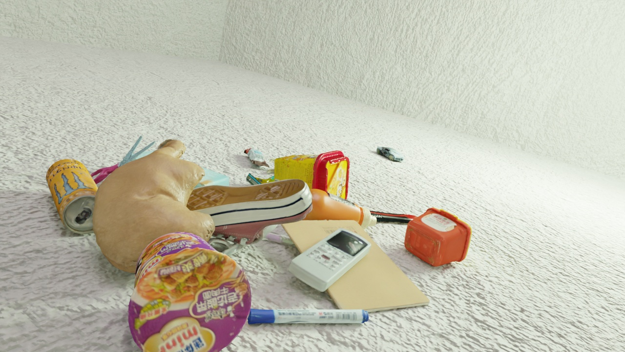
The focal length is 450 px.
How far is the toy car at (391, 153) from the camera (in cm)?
146.1
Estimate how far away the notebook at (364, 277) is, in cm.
65.6
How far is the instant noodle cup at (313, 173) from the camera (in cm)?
87.7
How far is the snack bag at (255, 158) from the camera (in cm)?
106.9
